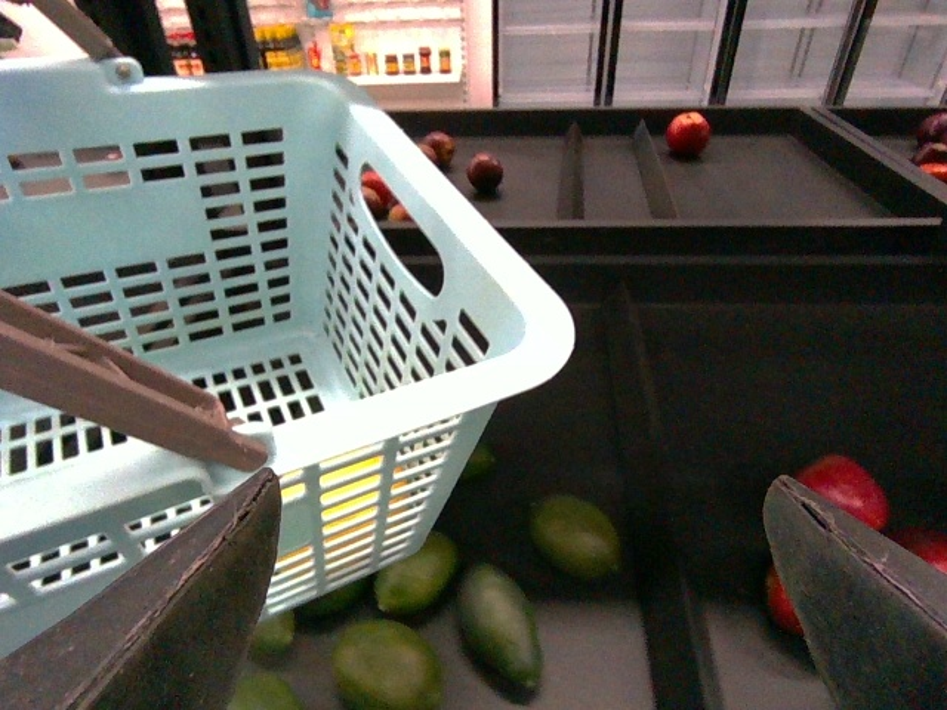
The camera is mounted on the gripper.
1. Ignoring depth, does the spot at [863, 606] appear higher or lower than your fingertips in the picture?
In the picture, the spot at [863, 606] appears lower than the fingertips.
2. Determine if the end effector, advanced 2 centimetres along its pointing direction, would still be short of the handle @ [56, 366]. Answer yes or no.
yes
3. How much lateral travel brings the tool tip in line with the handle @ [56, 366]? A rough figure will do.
That's 10 centimetres left.
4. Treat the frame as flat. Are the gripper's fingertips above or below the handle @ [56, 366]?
The gripper's fingertips appear below the handle @ [56, 366] in the frame.
